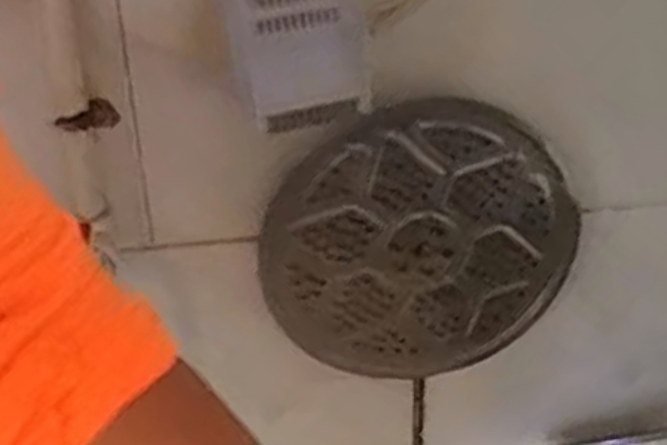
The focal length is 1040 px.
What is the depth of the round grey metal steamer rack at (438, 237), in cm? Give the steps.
Edges: (257, 239), (580, 239)
True size ≈ 28.0 cm
Size in the image = 580 - 257 = 323 px
Distance from the camera = focal length · true size / size in the image = 1040 · 28.0 / 323 = 90.2 cm
